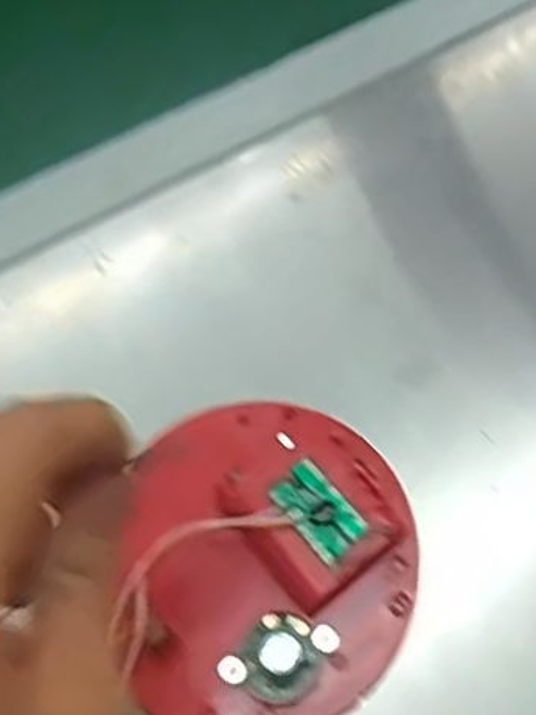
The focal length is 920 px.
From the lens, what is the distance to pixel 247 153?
0.455m

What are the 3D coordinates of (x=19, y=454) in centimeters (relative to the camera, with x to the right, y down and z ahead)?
(-5.2, 2.0, 20.3)

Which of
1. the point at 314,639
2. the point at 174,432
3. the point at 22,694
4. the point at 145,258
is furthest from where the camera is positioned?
the point at 145,258

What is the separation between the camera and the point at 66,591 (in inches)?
8.75

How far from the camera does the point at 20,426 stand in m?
0.205

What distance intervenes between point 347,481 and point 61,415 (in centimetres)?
16.4

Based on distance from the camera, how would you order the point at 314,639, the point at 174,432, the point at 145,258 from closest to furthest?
the point at 314,639 → the point at 174,432 → the point at 145,258

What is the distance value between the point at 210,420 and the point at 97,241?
4.43 inches

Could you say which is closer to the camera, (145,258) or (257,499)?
(257,499)

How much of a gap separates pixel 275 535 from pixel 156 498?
0.157ft

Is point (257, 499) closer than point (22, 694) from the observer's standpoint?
No

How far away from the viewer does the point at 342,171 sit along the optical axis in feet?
1.475

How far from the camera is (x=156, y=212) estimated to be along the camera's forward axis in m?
0.446

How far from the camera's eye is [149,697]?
0.340m

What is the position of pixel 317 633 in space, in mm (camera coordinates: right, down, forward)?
(18, 97, 337)

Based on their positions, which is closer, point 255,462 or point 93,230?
point 255,462

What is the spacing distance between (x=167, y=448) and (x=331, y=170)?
163mm

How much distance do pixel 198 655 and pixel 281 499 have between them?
6.1cm

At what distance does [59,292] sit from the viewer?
1.385ft

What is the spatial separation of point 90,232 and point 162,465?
0.131m

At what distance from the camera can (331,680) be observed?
340 mm

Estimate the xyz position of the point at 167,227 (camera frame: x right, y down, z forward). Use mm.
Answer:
(-48, -62, 440)

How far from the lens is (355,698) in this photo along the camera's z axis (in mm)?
340
